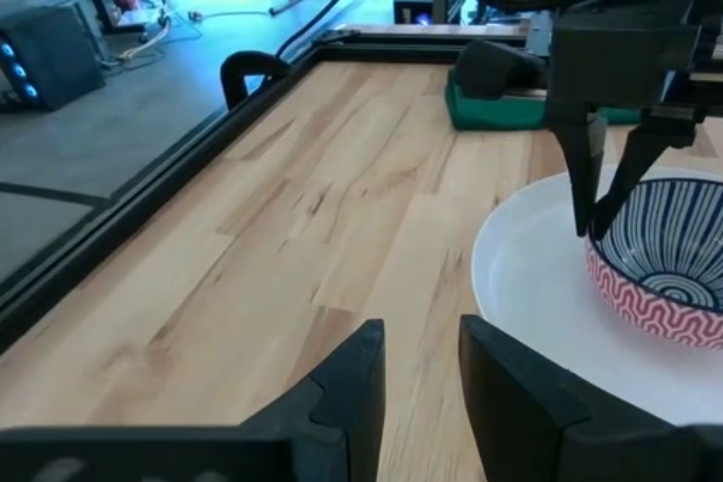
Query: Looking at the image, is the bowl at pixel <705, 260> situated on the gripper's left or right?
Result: I'd say right.
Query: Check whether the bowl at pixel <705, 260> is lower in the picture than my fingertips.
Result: No.
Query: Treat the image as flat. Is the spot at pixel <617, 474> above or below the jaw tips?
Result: In the image, the spot at pixel <617, 474> is below the jaw tips.
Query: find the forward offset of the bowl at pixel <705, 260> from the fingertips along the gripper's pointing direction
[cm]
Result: Something like 18.2 centimeters.
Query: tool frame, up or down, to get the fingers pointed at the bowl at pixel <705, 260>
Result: It's down in the gripper's frame.
